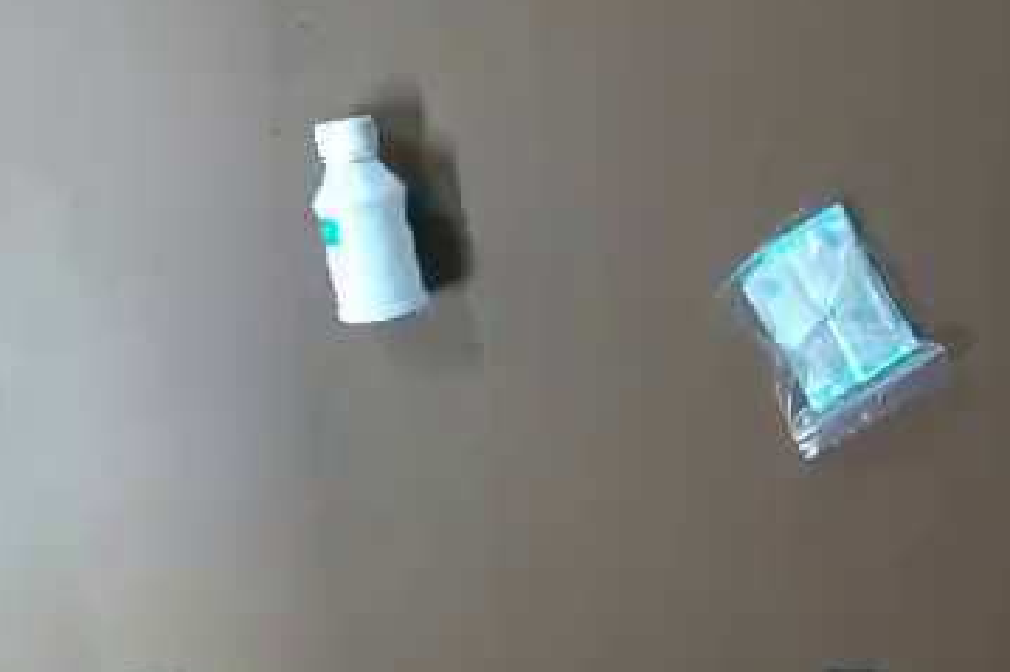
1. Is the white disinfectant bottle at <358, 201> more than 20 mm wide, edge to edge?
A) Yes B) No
A
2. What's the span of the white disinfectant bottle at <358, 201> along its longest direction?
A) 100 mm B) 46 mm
A
